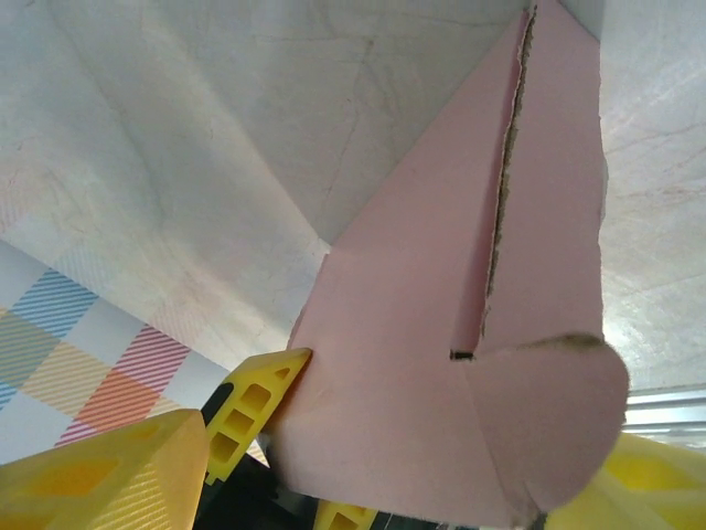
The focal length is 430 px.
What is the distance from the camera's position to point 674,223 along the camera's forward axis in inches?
7.41

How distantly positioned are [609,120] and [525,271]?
12.0cm

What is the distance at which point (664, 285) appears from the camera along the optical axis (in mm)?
217

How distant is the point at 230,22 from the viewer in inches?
7.76

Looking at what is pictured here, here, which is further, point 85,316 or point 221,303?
point 85,316

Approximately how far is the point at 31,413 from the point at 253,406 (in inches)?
24.67

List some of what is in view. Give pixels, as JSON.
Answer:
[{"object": "paper box", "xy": [441, 298]}]

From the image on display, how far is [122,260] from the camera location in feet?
1.632

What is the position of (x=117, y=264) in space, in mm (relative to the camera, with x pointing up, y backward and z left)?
(3, -518, 277)

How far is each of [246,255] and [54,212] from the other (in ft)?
0.841

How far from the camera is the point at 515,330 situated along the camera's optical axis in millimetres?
75

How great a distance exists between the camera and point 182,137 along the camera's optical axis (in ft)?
0.909

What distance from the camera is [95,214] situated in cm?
42.9

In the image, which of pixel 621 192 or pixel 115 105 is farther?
pixel 115 105

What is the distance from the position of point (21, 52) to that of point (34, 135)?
0.316ft

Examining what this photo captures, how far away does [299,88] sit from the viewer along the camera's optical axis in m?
0.211

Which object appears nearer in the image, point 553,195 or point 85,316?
point 553,195

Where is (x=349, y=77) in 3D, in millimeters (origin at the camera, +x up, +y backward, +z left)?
(85, -196, -1)
